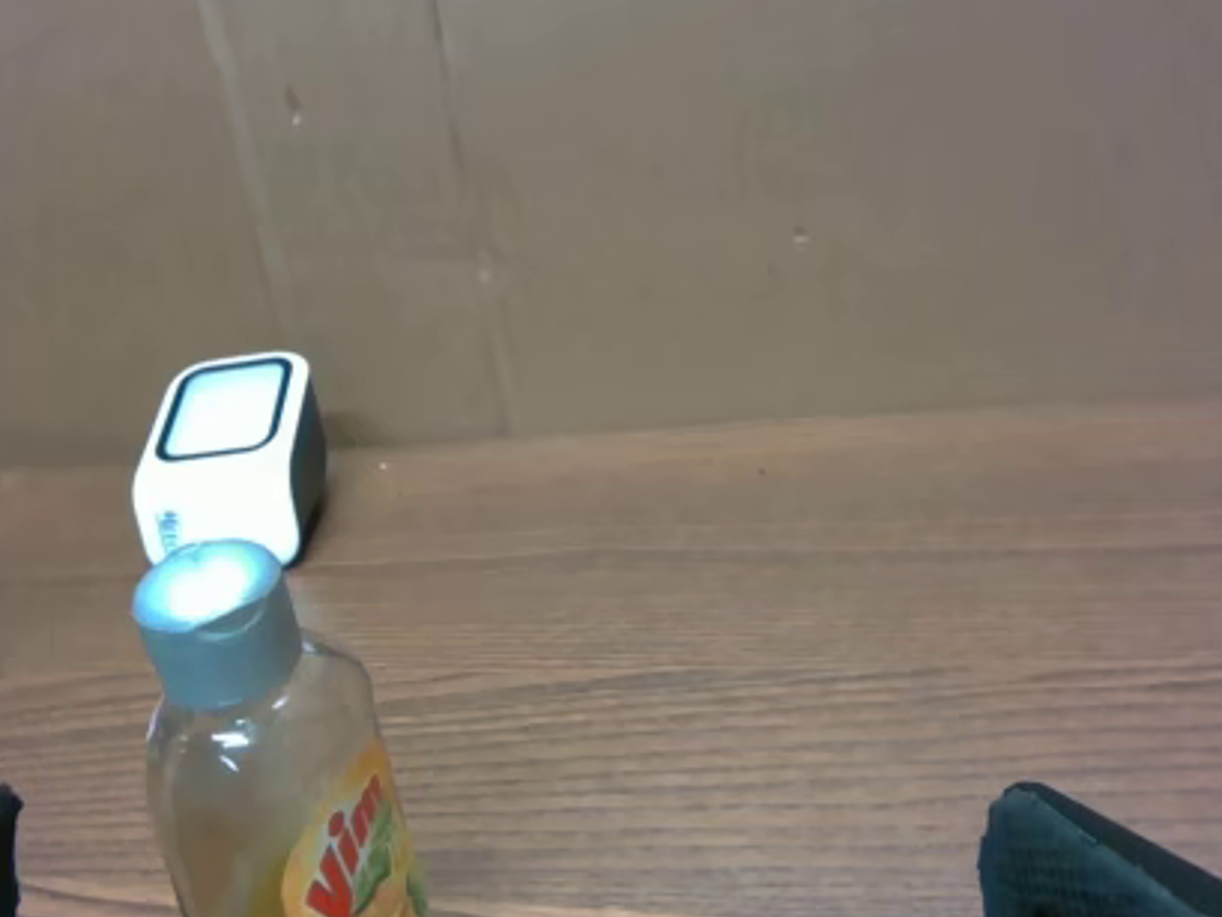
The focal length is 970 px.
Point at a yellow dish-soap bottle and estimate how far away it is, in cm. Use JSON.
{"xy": [294, 864], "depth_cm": 21.5}
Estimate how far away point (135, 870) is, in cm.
35.1
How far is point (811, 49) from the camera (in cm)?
51.9
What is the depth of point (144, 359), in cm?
69.8
